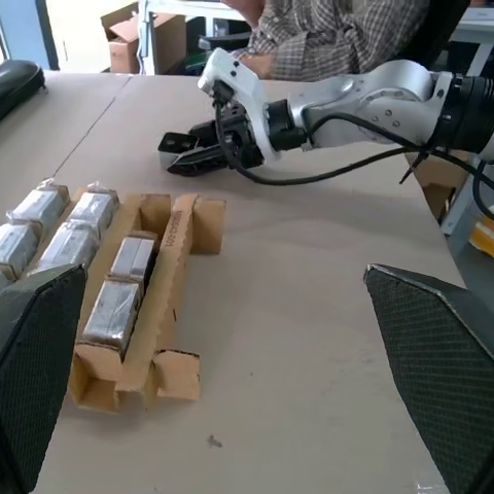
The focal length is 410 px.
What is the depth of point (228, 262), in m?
0.33
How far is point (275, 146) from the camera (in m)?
0.37
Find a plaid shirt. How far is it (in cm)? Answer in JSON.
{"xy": [318, 38], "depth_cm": 84.8}
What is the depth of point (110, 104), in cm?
58.2
